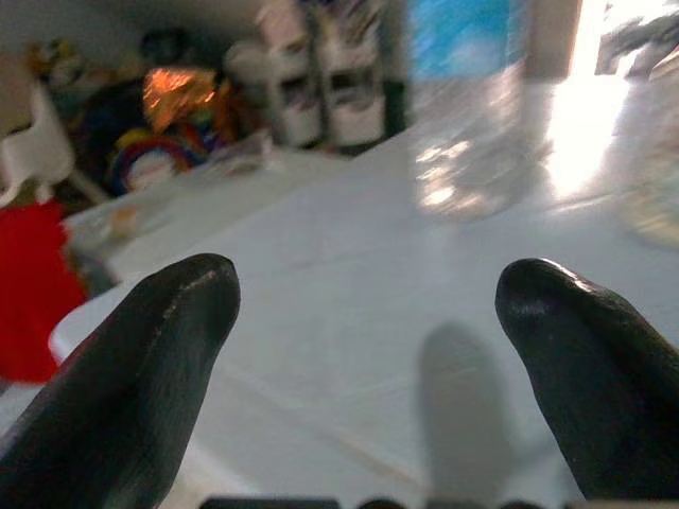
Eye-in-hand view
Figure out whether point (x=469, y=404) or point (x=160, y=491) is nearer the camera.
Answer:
point (x=160, y=491)
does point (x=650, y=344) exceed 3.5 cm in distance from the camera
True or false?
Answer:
true
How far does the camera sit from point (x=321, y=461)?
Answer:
15.9 cm
